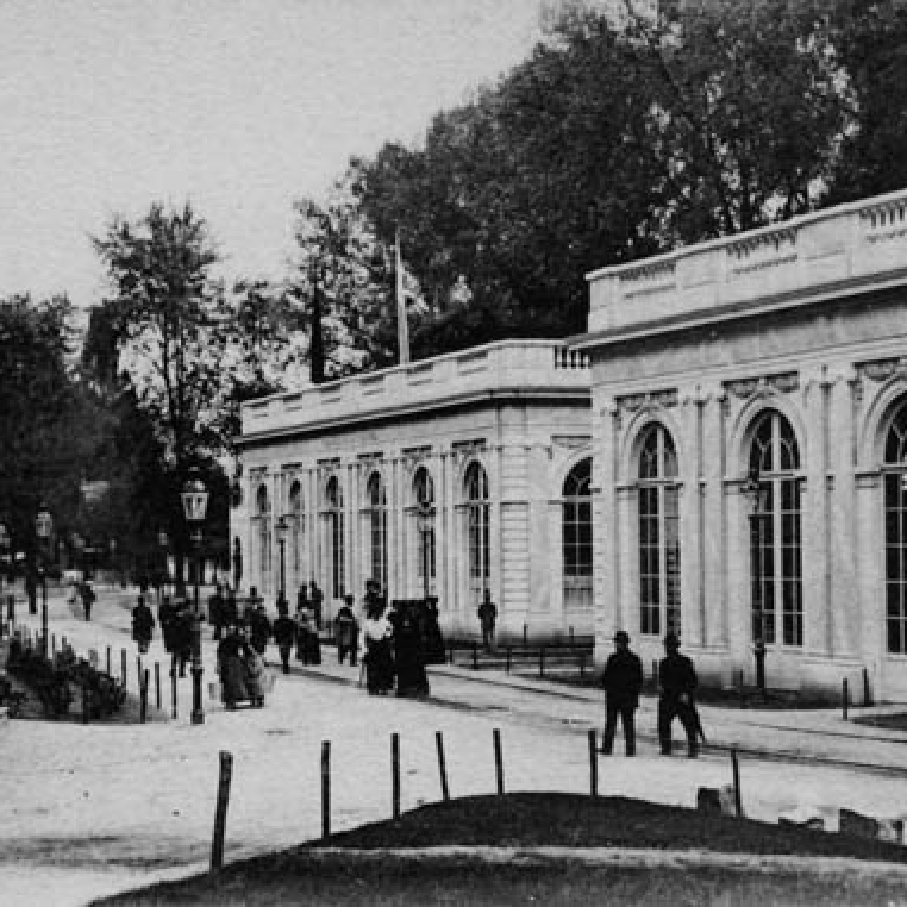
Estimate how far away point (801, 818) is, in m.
13.879
